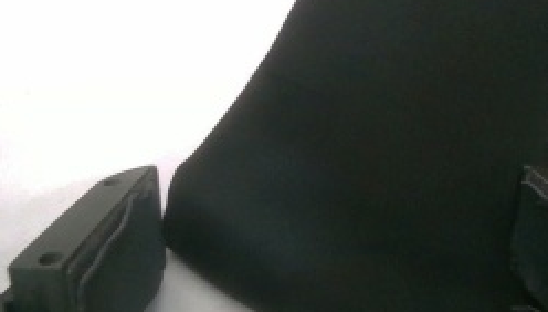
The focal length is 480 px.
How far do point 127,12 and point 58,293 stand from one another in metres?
0.094

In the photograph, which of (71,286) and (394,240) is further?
(394,240)

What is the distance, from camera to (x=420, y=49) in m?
0.120

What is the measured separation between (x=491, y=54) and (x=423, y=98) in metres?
0.026

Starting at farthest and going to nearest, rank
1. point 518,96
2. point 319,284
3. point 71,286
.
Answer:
point 518,96 → point 319,284 → point 71,286

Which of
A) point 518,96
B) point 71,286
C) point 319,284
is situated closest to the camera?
point 71,286

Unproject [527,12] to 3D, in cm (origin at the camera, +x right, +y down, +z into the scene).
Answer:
(7.0, -4.0, 13.0)

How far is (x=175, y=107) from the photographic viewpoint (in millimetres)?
121

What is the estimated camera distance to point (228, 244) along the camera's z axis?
0.292ft

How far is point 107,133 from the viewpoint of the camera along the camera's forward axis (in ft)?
0.384

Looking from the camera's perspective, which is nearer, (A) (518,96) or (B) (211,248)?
(B) (211,248)

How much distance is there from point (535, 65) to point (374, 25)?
0.042 m

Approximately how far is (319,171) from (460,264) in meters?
0.033

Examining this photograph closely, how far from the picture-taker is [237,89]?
0.119 m

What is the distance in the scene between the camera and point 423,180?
9.9 cm

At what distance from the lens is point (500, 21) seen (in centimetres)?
12.7

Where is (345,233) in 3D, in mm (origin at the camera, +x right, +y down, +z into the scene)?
(14, 15, 92)

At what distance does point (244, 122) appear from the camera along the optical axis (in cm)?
10.4

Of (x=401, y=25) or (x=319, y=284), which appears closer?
(x=319, y=284)

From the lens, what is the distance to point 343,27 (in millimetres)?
123

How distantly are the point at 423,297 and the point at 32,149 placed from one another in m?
0.093

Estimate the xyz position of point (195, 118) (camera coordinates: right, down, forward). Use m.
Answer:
(-0.019, -0.009, 0.120)

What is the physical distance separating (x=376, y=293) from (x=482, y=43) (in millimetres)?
74
